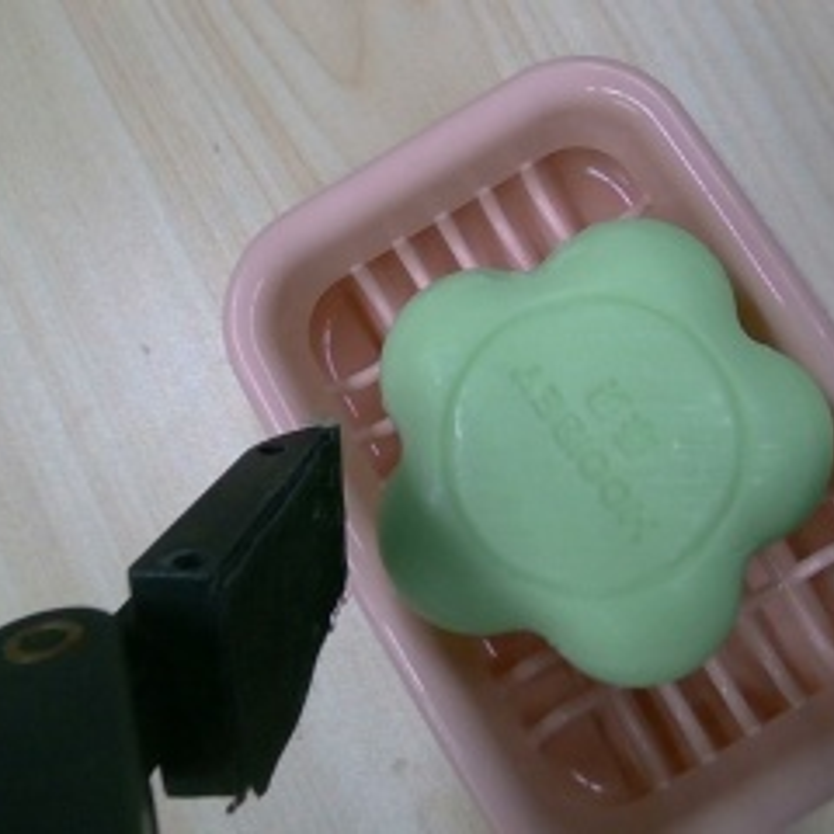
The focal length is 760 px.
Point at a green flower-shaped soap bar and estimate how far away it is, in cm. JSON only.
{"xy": [616, 432], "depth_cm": 9.6}
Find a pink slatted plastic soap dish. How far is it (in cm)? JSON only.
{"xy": [717, 752], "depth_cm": 12.4}
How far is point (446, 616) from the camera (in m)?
0.103
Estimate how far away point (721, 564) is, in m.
0.095
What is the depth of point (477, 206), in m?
0.131
